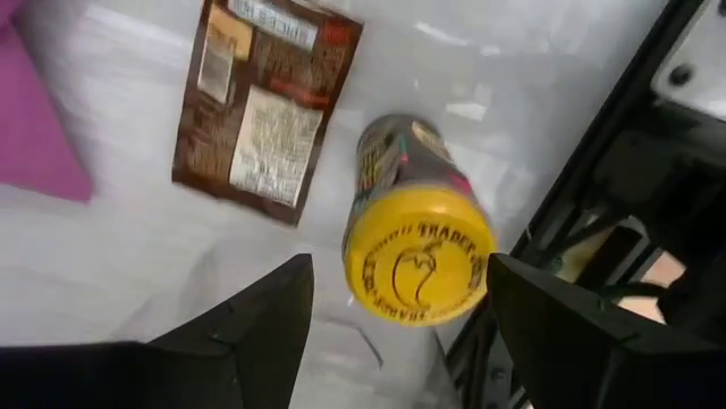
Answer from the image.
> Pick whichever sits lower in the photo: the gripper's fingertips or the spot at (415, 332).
the spot at (415, 332)
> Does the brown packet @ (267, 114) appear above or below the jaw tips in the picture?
above
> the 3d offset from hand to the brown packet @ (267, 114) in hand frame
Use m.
left by 0.064 m / up by 0.034 m / forward by 0.097 m
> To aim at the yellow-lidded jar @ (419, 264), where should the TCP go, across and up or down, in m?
right by 0.004 m / up by 0.001 m
